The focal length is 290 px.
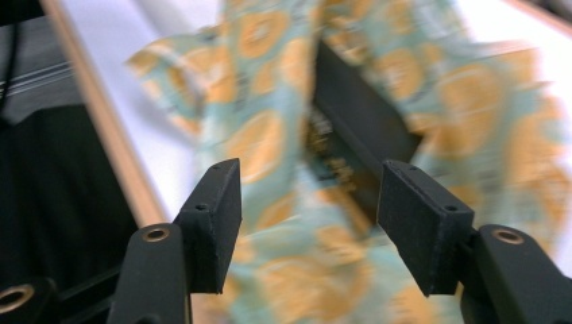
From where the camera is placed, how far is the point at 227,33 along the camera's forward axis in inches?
9.29

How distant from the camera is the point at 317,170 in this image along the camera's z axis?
222 mm

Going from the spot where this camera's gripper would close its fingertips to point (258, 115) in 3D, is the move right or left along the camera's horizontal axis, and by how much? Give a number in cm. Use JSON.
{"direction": "left", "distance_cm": 2.7}

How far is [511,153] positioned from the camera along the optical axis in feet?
0.53

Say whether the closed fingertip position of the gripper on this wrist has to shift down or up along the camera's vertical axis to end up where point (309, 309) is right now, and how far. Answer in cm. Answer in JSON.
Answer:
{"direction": "down", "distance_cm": 7.5}

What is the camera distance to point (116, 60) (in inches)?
11.45

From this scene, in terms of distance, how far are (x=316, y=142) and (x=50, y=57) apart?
122.3cm

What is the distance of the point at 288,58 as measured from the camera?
8.13 inches

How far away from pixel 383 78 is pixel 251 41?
0.11 meters

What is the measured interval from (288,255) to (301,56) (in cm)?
13.4

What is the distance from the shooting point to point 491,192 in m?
0.17

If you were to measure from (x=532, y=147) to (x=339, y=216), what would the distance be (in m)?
0.12

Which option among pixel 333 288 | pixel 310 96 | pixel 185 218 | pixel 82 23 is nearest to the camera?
pixel 185 218

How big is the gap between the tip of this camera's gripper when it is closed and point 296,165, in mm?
78

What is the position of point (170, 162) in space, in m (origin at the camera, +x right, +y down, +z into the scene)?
(-0.090, 0.000, 0.230)

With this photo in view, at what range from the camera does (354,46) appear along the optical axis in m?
0.24

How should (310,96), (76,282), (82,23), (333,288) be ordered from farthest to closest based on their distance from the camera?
(82,23) > (76,282) > (310,96) > (333,288)

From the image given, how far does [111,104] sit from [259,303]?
0.22 metres

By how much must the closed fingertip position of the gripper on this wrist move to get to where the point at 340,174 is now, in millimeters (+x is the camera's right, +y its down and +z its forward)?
(30, 0, 91)

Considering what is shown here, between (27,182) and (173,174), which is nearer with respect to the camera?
(173,174)

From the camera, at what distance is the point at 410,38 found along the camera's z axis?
21.0cm

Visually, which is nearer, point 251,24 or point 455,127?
point 455,127

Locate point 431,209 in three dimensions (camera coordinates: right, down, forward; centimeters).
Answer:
(3.8, 1.2, 7.6)

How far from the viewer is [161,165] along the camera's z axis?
22.9 centimetres

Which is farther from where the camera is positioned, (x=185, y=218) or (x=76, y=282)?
(x=76, y=282)

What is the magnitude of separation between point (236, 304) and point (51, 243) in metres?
0.22

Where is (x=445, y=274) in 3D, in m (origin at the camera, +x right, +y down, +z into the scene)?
(0.042, 0.029, 0.076)
